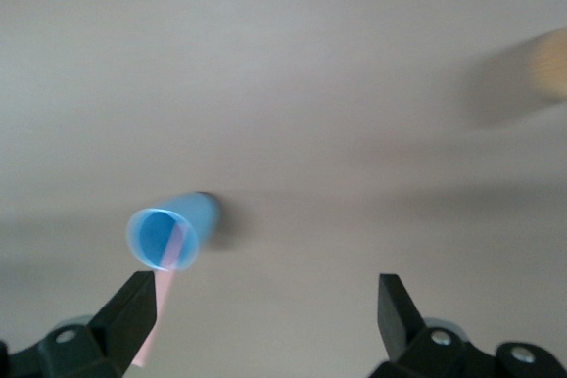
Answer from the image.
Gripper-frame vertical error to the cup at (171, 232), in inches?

Down by 3.9 inches.

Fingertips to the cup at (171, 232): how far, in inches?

Roughly 15.1 inches.

